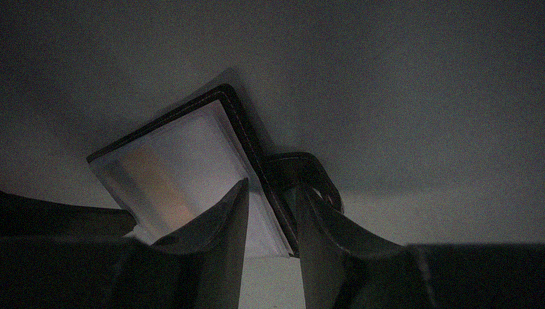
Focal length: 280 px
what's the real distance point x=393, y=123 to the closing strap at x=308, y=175 About 4.8 centimeters.
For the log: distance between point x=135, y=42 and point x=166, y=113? My estimate is 4.0 centimeters.
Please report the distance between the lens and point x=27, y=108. 22.1 centimeters.
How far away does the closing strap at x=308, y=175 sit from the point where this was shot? Maybe 14.1 centimeters.
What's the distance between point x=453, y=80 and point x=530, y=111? It's about 2.7 centimeters.
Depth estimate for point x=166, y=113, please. Close to 15.7 centimeters.
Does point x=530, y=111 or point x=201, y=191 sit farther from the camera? point x=201, y=191
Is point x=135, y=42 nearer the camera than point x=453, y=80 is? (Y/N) N.
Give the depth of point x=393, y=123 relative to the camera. Roughly 11.5 centimeters.
